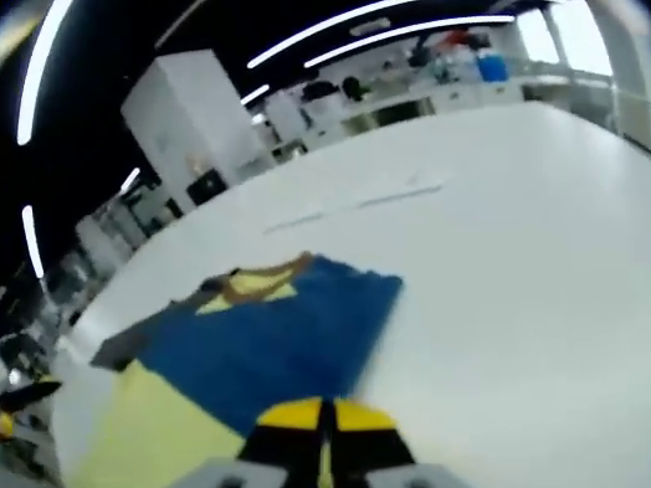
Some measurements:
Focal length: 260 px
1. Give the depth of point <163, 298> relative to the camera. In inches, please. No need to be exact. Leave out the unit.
17
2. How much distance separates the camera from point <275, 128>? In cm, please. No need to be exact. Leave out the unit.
234
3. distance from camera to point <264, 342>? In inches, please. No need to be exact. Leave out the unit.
8
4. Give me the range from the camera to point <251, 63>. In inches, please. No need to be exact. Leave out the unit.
162
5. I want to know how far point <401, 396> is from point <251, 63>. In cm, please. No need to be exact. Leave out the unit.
564
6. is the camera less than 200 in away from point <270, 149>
yes
